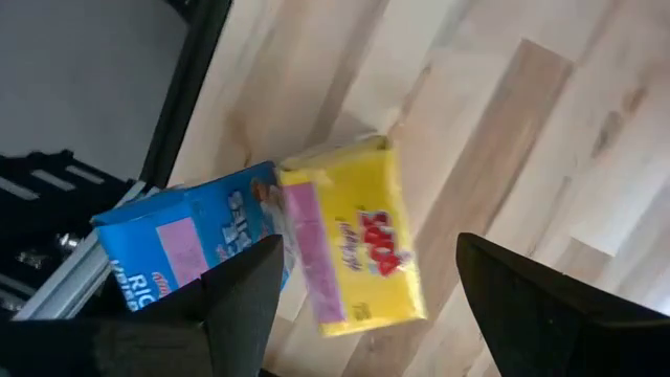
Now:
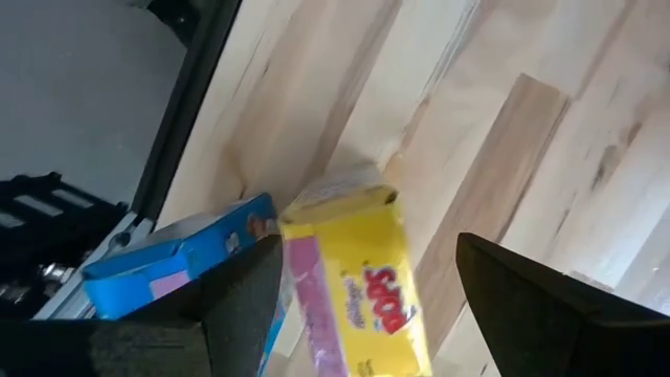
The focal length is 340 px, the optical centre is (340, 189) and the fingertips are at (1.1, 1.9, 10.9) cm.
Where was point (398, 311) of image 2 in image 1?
[392, 254]
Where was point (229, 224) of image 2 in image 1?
[233, 184]
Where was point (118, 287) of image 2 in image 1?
[128, 232]
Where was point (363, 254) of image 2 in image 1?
[359, 199]
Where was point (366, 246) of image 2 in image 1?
[361, 191]
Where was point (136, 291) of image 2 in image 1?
[144, 235]
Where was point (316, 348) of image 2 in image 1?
[314, 290]
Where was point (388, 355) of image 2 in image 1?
[383, 298]
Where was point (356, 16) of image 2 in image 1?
out of view
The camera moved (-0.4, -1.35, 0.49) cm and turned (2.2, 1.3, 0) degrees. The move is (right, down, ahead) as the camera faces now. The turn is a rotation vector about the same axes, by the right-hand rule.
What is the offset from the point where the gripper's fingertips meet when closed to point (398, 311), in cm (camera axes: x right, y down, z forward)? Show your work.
Match in image 1: (392, 254)
Lens distortion: small
Without the rotation = (392, 254) rotated by (-2.2, -1.3, 0) degrees = (385, 267)
Disparity in y = 267 - 311 = -44 px
Pixels from centre = 267 - 189 = 78 px
Depth = (focal length · move down - pixels from centre · move ahead) / disparity = (340 · (-1.35) - 78 · 0.49) / (-44) = (-459 - 38.22) / (-44) = -497.22 / (-44) = 11.3 cm
Right of the camera = (x - centre x) · depth / focal length = (398 - 340) · 11.3 / 340 = 1.9 cm
Down from the camera = (y - centre y) · depth / focal length = (311 - 189) · 11.3 / 340 = 4.1 cm
Offset = (right, down, depth) - fingertips = (1.9, 4.1, 11.3) - (1.1, 1.9, 10.9) = (0.8, 2.2, 0.4) cm
Would the fingertips close on that exact spot? no
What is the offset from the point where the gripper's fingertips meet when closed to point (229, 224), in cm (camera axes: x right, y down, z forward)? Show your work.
Match in image 1: (233, 184)
Lens distortion: small
Without the rotation = (233, 184) rotated by (-2.2, -1.3, 0) degrees = (224, 197)
Disparity in y = 197 - 224 = -27 px
Pixels from centre = 197 - 189 = 8 px
Depth = (focal length · move down - pixels from centre · move ahead) / disparity = (340 · (-1.35) - 8 · 0.49) / (-27) = (-459 - 3.92) / (-27) = -462.92 / (-27) = 17.1 cm
Right of the camera = (x - centre x) · depth / focal length = (229 - 340) · 17.1 / 340 = -5.6 cm
Down from the camera = (y - centre y) · depth / focal length = (224 - 189) · 17.1 / 340 = 1.8 cm
Offset = (right, down, depth) - fingertips = (-5.6, 1.8, 17.1) - (1.1, 1.9, 10.9) = (-6.7, -0.1, 6.2) cm
Would the fingertips close on that exact spot? no
